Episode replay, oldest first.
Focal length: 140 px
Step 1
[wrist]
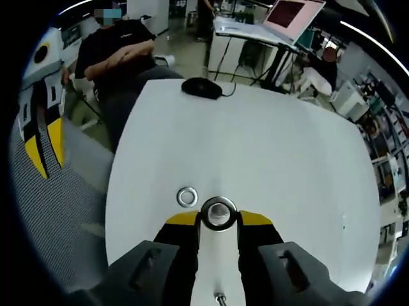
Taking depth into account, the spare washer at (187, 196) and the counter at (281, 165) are 21 cm apart.
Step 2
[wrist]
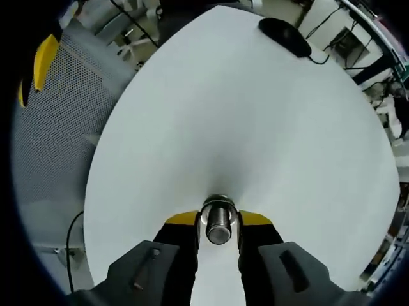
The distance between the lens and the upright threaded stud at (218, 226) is 8 cm.
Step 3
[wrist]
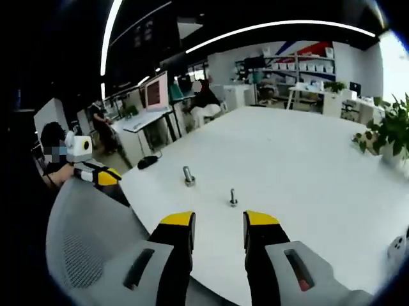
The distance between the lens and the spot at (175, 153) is 66 cm.
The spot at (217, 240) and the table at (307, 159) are 43 cm apart.
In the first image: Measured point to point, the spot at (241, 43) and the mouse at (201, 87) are 174 cm apart.
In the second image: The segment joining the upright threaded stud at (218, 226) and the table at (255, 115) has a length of 13 cm.
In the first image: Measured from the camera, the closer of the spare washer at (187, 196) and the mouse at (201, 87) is the spare washer.
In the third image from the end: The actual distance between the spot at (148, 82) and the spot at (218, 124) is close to 27 cm.
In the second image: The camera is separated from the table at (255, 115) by 16 cm.
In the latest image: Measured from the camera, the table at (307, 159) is 43 cm away.
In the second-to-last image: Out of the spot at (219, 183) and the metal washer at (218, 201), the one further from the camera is the spot at (219, 183).
